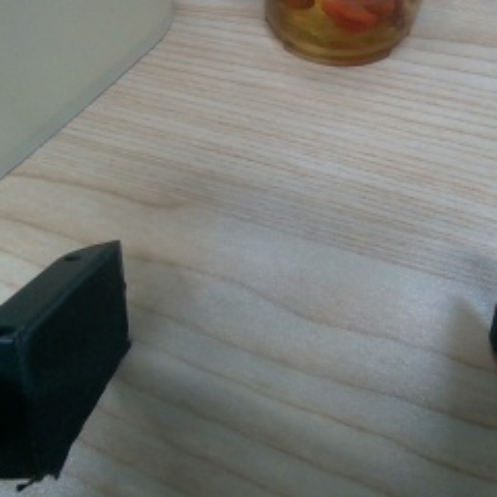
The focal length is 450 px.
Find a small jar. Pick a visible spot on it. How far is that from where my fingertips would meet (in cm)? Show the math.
Where the fingertips would meet: at (299, 274), depth ~ 11.2 cm
Small jar: at (336, 32), depth ~ 13.2 cm
Ahead = object depth - fingertip depth = 13.2 - 11.2 = 2.0 cm
Right of the fingertips ~ 1.2 cm
Down from the fingertips ~ -7.0 cm
Total distance = sqrt(ahead**2 + right**2 + down**2) = sqrt(2.0**2 + 1.2**2 + (-7.0)**2) = 7.4 cm
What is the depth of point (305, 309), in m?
0.104
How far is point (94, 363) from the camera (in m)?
0.077
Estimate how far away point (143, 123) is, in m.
0.131
